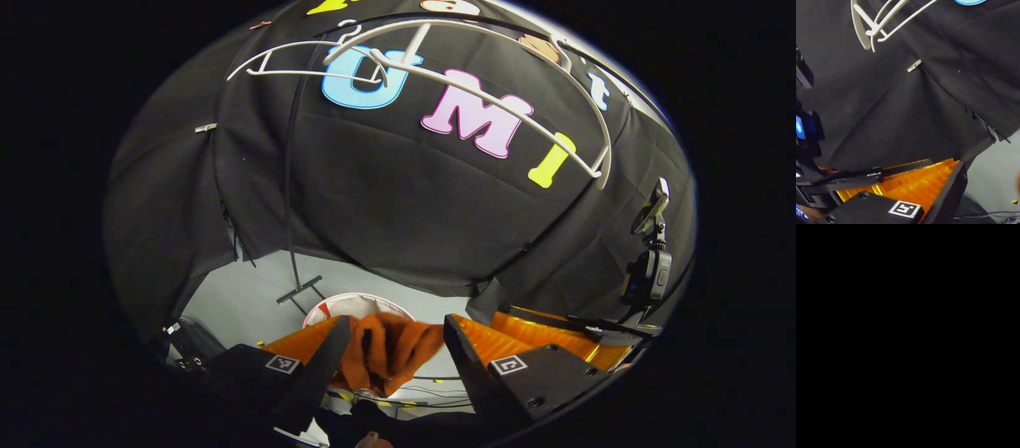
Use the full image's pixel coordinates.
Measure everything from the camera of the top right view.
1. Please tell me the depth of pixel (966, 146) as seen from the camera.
approx. 1329 millimeters
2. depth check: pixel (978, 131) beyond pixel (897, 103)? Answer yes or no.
yes
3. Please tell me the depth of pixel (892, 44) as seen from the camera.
approx. 1060 millimeters
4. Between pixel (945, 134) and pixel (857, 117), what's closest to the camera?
pixel (857, 117)
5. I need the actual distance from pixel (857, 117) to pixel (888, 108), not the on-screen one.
approx. 203 millimeters
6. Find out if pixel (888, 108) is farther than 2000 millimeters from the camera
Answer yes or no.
no
